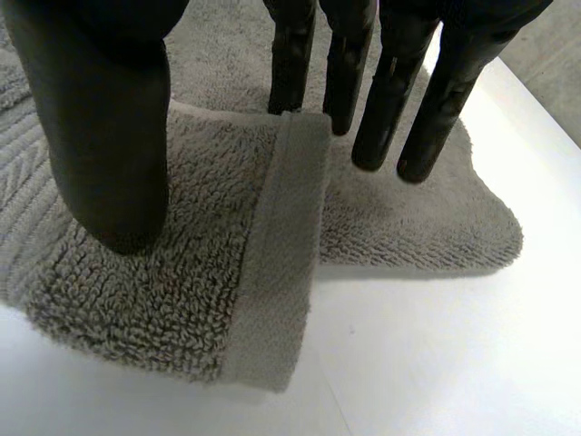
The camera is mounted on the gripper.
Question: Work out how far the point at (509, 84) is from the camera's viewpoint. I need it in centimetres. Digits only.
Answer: 52.0

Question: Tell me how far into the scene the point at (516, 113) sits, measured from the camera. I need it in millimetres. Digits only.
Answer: 481

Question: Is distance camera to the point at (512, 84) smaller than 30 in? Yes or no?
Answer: Yes

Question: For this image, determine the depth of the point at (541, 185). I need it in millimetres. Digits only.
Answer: 416

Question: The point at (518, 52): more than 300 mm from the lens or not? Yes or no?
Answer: Yes

